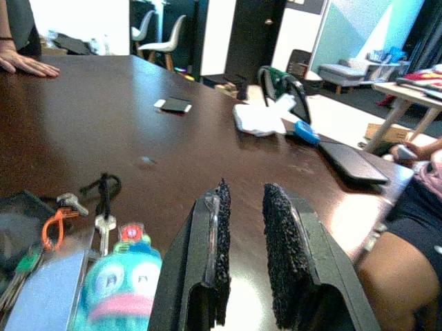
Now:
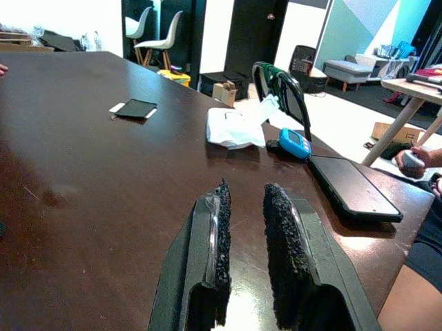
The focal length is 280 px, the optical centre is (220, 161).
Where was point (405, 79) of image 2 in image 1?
[394, 83]
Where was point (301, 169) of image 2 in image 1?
[312, 150]
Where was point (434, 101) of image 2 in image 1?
[421, 103]
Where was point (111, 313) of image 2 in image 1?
hidden
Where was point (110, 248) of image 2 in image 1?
[192, 195]
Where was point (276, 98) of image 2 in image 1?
[292, 96]
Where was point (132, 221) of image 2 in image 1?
[200, 180]
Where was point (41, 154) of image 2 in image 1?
[116, 137]
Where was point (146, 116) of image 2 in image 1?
[185, 110]
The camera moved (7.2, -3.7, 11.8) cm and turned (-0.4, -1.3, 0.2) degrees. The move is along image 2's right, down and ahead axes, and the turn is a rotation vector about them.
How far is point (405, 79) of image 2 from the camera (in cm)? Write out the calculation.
Match in image 1: (394, 83)
Lens distortion: small
With the camera's turn undone = (394, 83) rotated by (0.4, 1.3, -0.2) degrees = (403, 79)
Disparity in x = 403 - 405 = -2 px, too small to triangulate
Depth ~ 125.5 cm
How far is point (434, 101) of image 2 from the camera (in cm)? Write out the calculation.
Match in image 1: (421, 103)
Lens distortion: small
With the camera's turn undone = (421, 103) rotated by (0.4, 1.3, -0.2) degrees = (431, 99)
Disparity in x = 431 - 434 = -3 px, too small to triangulate
Depth ~ 107.8 cm
